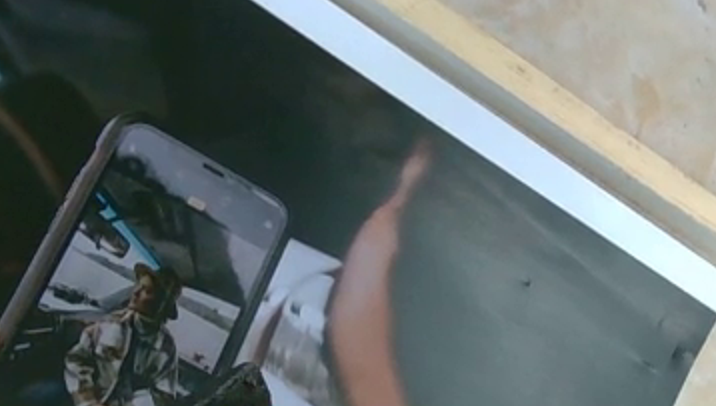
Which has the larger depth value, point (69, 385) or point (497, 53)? Point (497, 53) is further.
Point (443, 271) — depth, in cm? Around 33.7 cm.
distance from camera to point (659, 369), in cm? About 35.4 cm from the camera.
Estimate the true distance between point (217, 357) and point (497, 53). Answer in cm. roughly 15.9 cm
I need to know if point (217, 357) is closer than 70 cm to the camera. Yes
